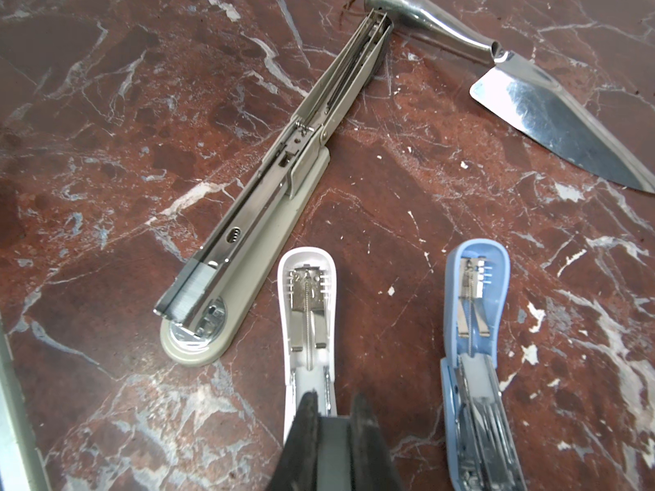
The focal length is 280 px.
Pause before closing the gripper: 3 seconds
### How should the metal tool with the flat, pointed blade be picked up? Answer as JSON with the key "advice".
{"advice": "grasp it by the handle and keep clear of the blade's edges and tip"}

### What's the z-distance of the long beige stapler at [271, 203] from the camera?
159 millimeters

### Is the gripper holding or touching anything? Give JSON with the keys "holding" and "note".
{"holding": null, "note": "no object is clearly held; the gripper is at the bottom edge of the view, in front of the white stapler's lower end"}

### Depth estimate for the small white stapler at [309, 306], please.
138 millimeters

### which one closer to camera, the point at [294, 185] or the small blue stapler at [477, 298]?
The small blue stapler at [477, 298]

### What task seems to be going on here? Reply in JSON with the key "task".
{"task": "handling or loading opened staplers on a table"}

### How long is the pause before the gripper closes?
3 seconds

